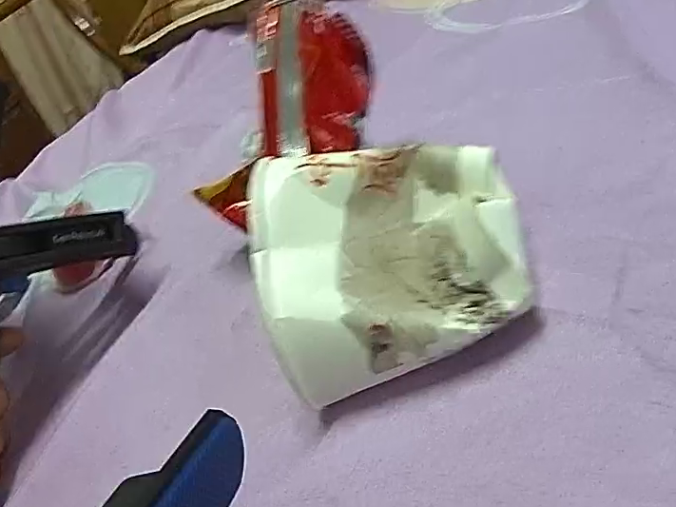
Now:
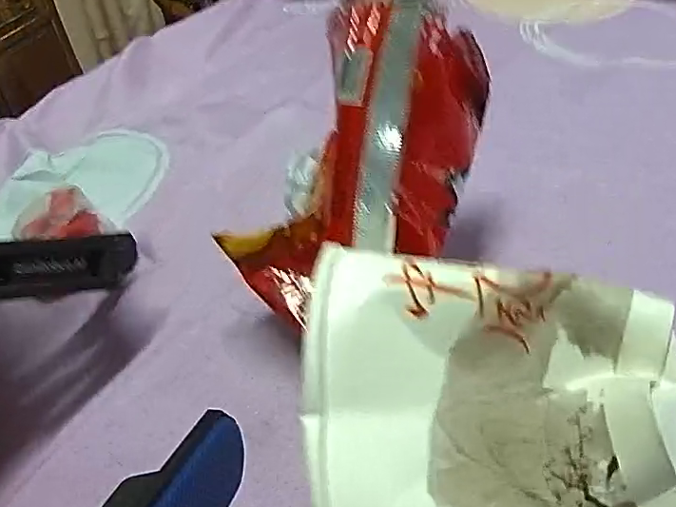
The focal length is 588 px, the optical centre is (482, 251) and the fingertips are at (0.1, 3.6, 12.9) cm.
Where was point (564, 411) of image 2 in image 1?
[428, 233]
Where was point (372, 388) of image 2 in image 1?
[295, 231]
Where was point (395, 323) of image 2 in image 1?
[305, 192]
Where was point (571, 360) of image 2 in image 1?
[429, 201]
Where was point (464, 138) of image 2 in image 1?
[357, 91]
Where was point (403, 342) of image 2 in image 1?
[312, 202]
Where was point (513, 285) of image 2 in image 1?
[380, 155]
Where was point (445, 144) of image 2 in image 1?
[344, 97]
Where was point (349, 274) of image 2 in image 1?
[274, 170]
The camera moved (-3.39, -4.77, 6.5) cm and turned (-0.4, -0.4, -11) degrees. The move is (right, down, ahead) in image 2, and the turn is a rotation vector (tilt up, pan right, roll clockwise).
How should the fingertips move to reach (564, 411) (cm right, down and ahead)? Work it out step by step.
In image 1: (428, 233)
Lens distortion: small
Without the rotation = (428, 233) rotated by (0.4, 0.4, 11) degrees = (437, 219)
Shift in y = 219 - 411 = -192 px
Pixels from centre = 219 - 251 = -32 px
Depth = (focal length · move down - pixels from centre · move ahead) / shift = (588 · (-4.77) - (-32) · 6.5) / (-192) = (-2804.76 - (-208)) / (-192) = -2596.76 / (-192) = 13.5 cm
Right of the camera ≈ 2.0 cm
Down from the camera ≈ 3.8 cm
From the fingertips = (right, down, depth) - fingertips = (2.0, 3.8, 13.5) - (0.1, 3.6, 12.9) = (1.9, 0.2, 0.6) cm
Is that point where the fingertips would close? maybe
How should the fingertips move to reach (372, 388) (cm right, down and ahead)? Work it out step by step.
In image 1: (295, 231)
Lens distortion: small
Without the rotation = (295, 231) rotated by (0.4, 0.4, 11) degrees = (307, 192)
Shift in y = 192 - 388 = -196 px
Pixels from centre = 192 - 251 = -59 px
Depth = (focal length · move down - pixels from centre · move ahead) / shift = (588 · (-4.77) - (-59) · 6.5) / (-196) = (-2804.76 - (-383.5)) / (-196) = -2421.26 / (-196) = 12.4 cm
Right of the camera ≈ -2.4 cm
Down from the camera ≈ 3.0 cm
From the fingertips = (right, down, depth) - fingertips = (-2.4, 3.0, 12.4) - (0.1, 3.6, 12.9) = (-2.5, -0.6, -0.5) cm
Is that point where the fingertips would close? maybe
